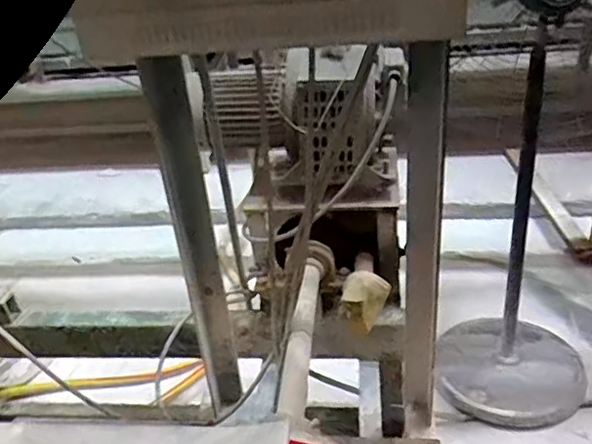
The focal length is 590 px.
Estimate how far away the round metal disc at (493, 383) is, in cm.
164.5
